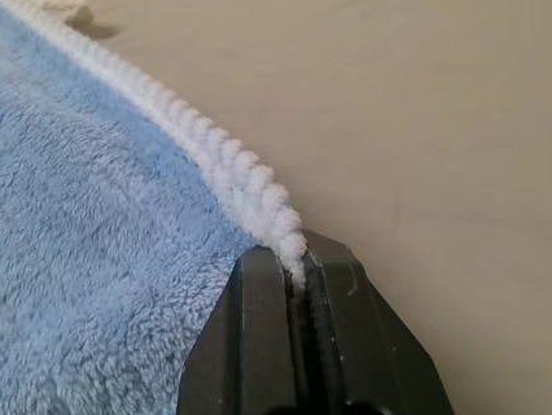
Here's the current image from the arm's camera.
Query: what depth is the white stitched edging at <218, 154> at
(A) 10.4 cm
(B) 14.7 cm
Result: A
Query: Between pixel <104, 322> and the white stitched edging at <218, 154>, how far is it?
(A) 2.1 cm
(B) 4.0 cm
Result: B
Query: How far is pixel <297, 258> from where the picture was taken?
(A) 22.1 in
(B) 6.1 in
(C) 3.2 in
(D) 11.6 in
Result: C
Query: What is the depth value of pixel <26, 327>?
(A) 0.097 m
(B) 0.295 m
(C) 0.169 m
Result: A
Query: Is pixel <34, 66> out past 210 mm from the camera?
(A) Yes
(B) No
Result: B
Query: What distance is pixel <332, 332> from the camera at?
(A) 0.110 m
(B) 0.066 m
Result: B
